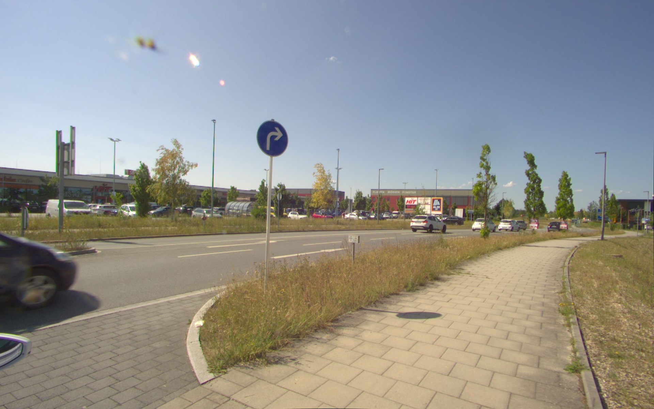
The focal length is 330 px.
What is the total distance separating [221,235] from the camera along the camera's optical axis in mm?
18913

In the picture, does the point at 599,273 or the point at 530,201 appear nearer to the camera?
the point at 599,273

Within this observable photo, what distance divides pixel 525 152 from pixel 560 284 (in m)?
25.7

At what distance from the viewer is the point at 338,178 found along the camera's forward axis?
49982mm

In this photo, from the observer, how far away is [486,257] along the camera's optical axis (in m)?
12.9

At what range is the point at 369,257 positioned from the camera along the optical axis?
958cm

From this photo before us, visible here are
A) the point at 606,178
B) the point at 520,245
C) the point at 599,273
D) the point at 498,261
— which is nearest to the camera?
the point at 599,273

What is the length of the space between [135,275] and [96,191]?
71.9m

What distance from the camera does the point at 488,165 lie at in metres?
19.4

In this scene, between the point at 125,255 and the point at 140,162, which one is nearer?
the point at 125,255

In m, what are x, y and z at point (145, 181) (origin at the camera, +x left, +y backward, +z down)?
(16.15, -29.68, -2.53)

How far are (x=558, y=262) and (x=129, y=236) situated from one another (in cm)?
1799

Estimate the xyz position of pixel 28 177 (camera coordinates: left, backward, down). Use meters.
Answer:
(50.44, -56.44, -5.38)

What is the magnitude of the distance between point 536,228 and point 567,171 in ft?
39.4

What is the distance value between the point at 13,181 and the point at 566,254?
73956mm

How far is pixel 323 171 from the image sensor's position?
39.8 metres

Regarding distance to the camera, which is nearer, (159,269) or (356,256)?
(159,269)

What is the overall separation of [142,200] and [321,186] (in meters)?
18.9

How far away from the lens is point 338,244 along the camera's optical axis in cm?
1619

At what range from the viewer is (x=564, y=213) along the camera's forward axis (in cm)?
3592

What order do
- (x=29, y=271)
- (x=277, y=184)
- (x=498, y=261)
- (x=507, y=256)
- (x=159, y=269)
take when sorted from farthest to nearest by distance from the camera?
(x=277, y=184) → (x=507, y=256) → (x=498, y=261) → (x=159, y=269) → (x=29, y=271)

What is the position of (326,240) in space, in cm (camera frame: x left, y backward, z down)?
(5, -1773, 154)

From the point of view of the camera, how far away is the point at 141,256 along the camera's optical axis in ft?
33.5
